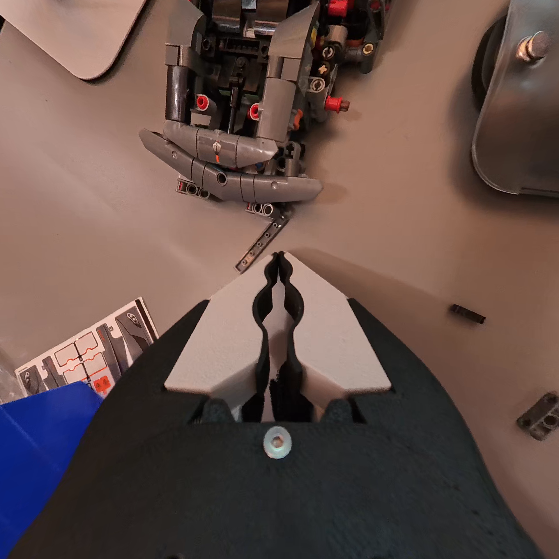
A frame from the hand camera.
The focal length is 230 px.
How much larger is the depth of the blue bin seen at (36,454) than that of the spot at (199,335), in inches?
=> 2.2
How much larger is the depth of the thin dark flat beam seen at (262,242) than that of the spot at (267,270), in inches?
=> 1.6
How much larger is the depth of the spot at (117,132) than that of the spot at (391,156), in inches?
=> 1.9
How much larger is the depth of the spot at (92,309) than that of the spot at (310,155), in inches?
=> 1.8
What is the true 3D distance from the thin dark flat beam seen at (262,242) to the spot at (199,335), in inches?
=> 3.5
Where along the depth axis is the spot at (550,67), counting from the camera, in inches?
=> 4.0
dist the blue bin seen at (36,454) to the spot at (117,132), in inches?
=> 8.7
